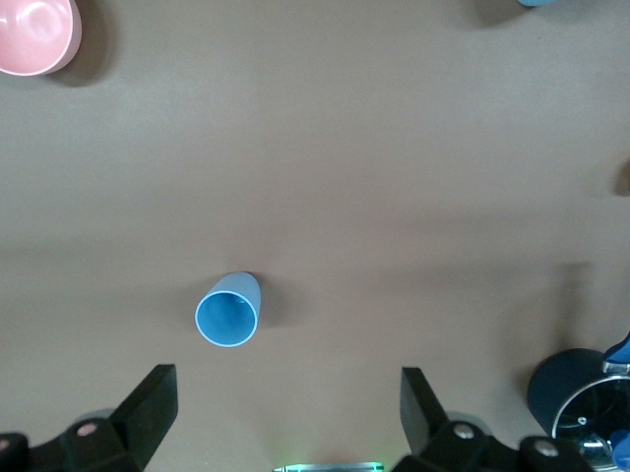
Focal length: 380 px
how much further forward from the jaw tips to the cup at pixel [226, 315]
Answer in centimetres. about 36.9 centimetres
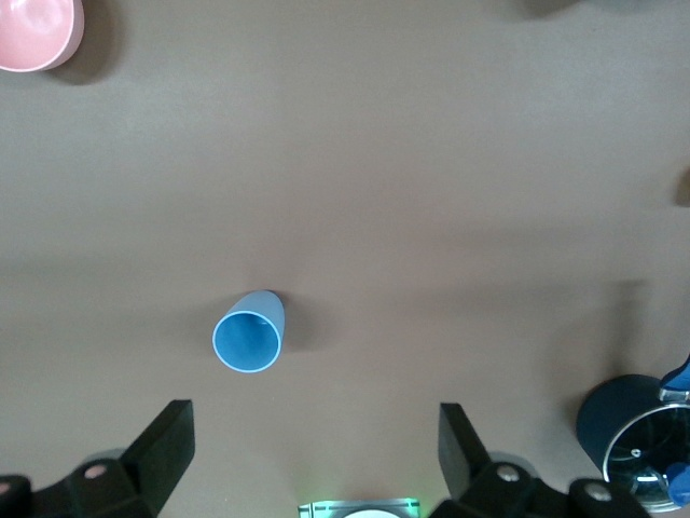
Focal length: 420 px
how much further forward from the jaw tips to the cup at pixel [248, 335]
Answer in centimetres. about 37.6 centimetres
